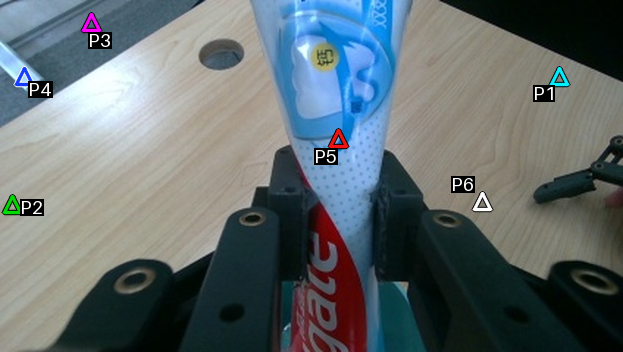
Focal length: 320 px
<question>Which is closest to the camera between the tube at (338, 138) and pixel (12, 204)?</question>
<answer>The tube at (338, 138) is nearer.</answer>
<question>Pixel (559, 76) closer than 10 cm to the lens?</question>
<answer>no</answer>
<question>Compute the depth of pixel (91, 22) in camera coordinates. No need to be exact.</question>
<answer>That's 123 cm.</answer>
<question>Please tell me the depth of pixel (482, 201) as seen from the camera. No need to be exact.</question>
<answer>It's about 27 cm away.</answer>
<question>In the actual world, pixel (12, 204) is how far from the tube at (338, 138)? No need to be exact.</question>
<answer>Around 31 cm.</answer>
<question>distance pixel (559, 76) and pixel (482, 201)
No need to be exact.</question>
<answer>20 cm or so.</answer>
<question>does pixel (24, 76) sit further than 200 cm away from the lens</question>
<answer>no</answer>
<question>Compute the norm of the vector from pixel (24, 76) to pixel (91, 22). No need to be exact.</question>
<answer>It comes to 35 cm.</answer>
